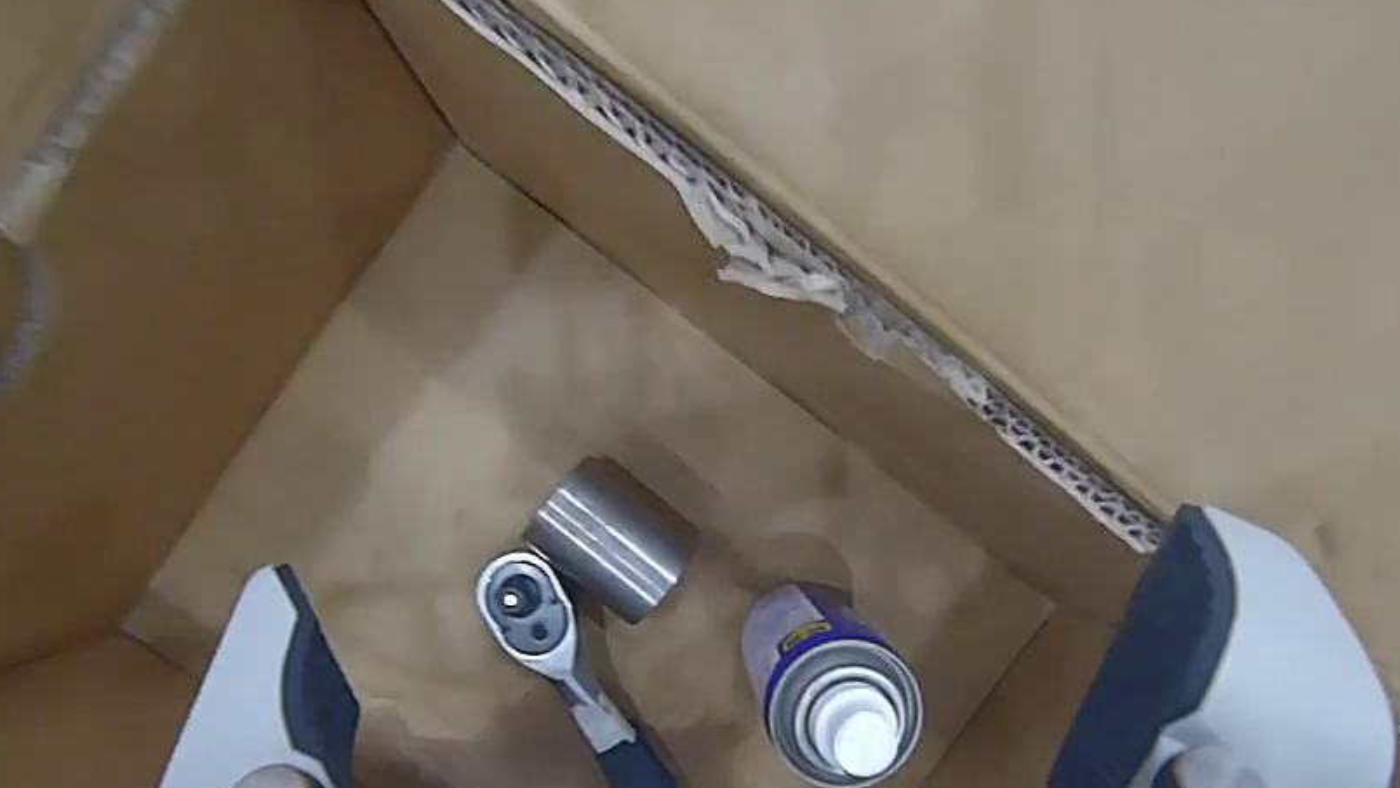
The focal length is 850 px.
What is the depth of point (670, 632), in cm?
31.8
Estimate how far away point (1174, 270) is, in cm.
15.4
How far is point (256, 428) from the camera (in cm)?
29.4
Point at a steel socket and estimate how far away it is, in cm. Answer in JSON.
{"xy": [613, 541], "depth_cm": 28.2}
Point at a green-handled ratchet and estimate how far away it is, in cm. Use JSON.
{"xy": [620, 747], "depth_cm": 30.5}
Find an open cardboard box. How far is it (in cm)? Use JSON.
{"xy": [1065, 84], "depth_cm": 14.2}
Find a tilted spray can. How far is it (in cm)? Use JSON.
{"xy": [839, 689], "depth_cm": 22.1}
